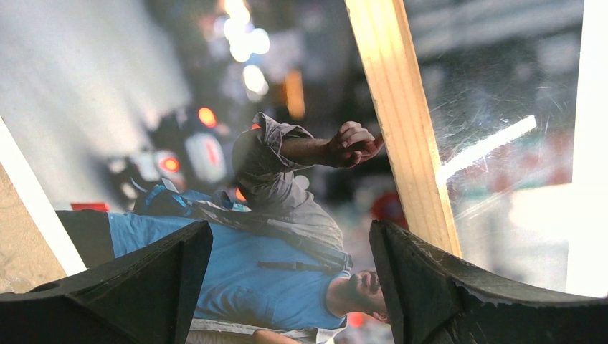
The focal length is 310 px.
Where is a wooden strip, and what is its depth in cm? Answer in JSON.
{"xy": [378, 19], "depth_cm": 11.7}
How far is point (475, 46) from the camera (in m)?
0.118
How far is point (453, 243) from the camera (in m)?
0.144
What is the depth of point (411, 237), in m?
0.115
